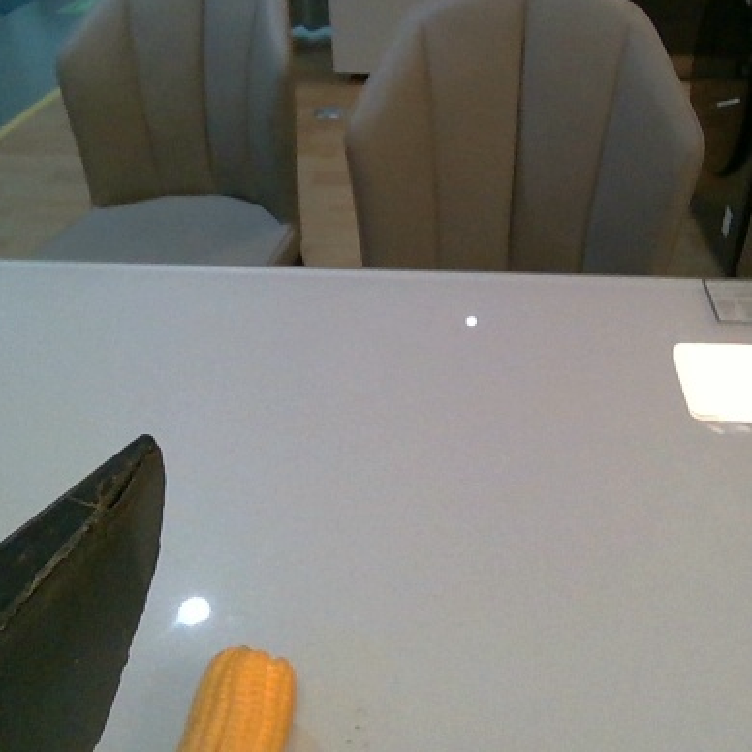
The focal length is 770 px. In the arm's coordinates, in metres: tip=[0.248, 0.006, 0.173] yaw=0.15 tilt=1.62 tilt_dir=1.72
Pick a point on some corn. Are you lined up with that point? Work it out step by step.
Corn: pixel (239, 704)
Spot straight below the gripper: below the image
Error right in the image ≈ -0.103 m
Error up in the image ≈ 0.161 m
Image right, in the arm's axes = (cos(yaw), sin(yaw)) = (cos(0.15), sin(0.15)) = (0.989, 0.149)
Image up, in the arm's axes = (-sin(yaw), cos(yaw)) = (-0.149, 0.989)
Move = error right × image right + error up × image up = -0.103 × (0.989, 0.149) + 0.161 × (-0.149, 0.989) = (-0.126, 0.144) m
Target = tip + move = (0.248, 0.006) + (-0.126, 0.144) = (0.122, 0.150) m
Length of the move = √((-0.126)² + 0.144²) = 0.191 m
Lined up (within 0.02 m)? 0.191 ≥ 0.02, so no
